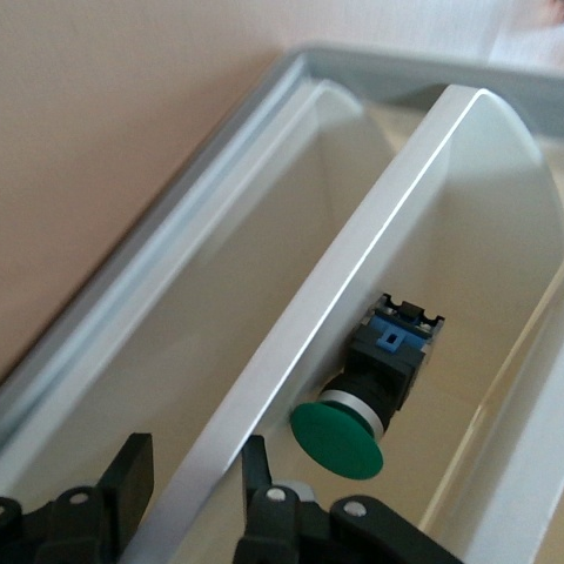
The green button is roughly 38 millimeters across.
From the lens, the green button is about 176 millimeters away.
